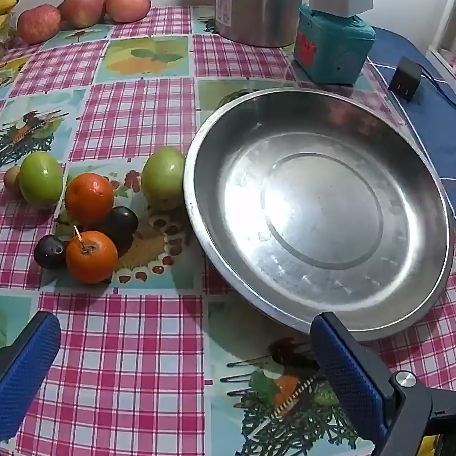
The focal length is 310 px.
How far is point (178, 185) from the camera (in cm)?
21.7
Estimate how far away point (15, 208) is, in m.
0.251
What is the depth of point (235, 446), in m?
0.146
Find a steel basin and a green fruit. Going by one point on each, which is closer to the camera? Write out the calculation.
Steel basin: pixel (409, 284), depth: about 19.0 cm
Green fruit: pixel (162, 177), depth: about 21.6 cm
Compare the depths: 19.0 < 21.6
Closer to the camera: steel basin
